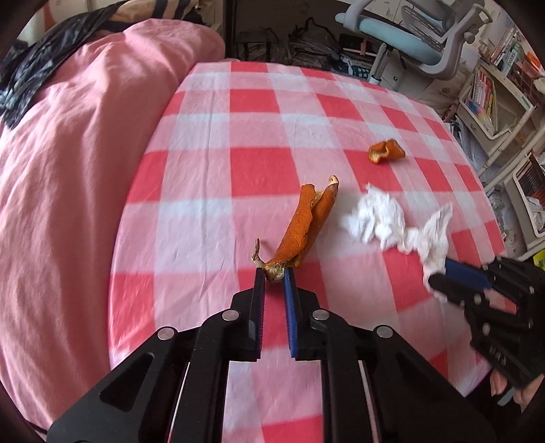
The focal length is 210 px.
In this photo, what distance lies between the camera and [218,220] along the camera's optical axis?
14.4cm

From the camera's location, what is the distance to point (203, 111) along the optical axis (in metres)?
0.195

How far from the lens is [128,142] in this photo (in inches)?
6.03

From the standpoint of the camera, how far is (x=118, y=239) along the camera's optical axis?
12.4 centimetres

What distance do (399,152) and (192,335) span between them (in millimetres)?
240

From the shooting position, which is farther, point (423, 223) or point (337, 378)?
point (423, 223)

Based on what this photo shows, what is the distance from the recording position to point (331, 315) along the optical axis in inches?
3.07

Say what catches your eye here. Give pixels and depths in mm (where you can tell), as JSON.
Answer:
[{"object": "pink quilt", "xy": [68, 153]}, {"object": "red-and-white checked tablecloth", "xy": [238, 163], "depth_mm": 169}, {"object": "long orange peel", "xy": [306, 224], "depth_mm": 127}, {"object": "blue-grey office chair", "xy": [408, 27]}]

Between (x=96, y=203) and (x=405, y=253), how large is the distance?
25.3 centimetres

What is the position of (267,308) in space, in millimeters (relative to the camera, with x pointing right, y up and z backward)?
(-2, -54, -122)

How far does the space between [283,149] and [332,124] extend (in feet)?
0.254

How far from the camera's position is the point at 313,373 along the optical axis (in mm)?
104

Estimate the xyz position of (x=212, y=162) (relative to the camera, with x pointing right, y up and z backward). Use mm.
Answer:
(-49, 49, -166)

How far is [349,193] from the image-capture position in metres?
0.171

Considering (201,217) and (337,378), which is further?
(201,217)

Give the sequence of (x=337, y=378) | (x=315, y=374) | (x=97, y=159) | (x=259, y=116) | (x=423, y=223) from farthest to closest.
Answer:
1. (x=259, y=116)
2. (x=423, y=223)
3. (x=97, y=159)
4. (x=315, y=374)
5. (x=337, y=378)

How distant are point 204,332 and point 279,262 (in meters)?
0.059

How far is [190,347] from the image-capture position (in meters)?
0.067
